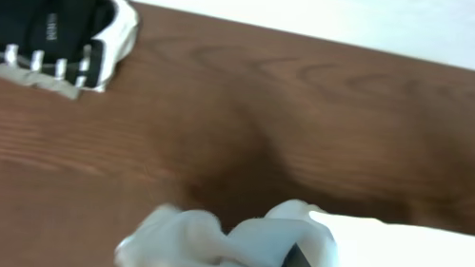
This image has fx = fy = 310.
The white cloth located at <467, 257> — how far ahead of the fingertips along the approach axis (inches)?

Approximately 7.5 inches.

What's the planar correction from the current tool axis to the white cloth located at <467, 257> (inches)?

The move is 9.2 inches to the right and 8.4 inches down.

